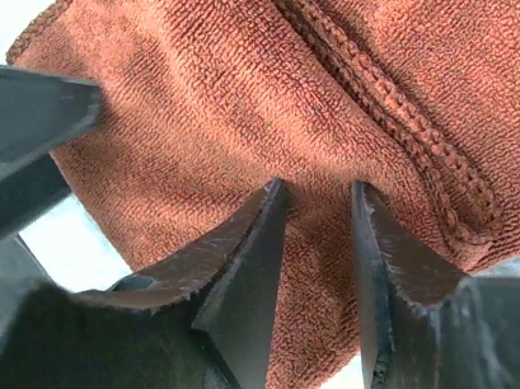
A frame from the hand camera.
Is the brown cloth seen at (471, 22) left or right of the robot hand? right
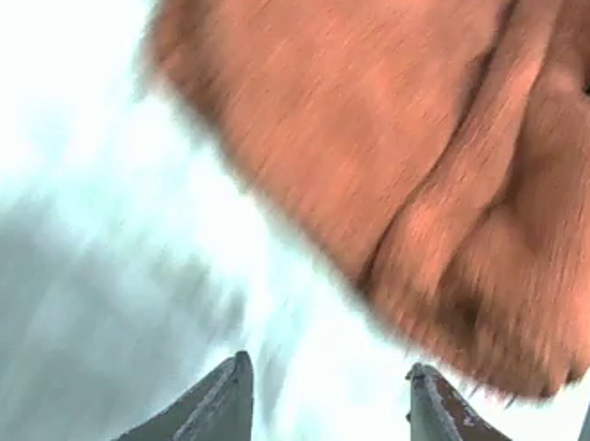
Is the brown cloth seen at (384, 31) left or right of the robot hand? right
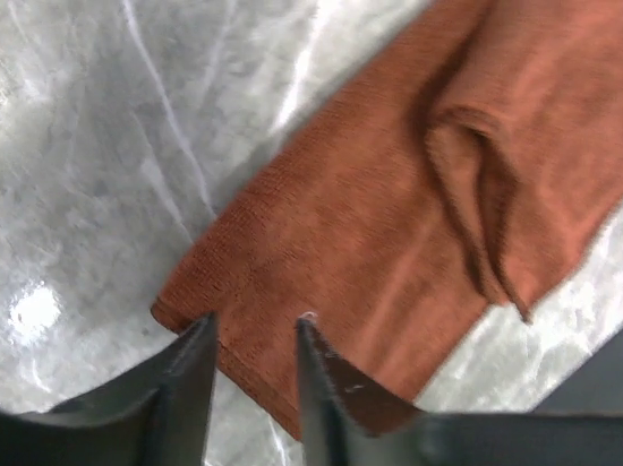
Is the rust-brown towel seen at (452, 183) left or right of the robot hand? right
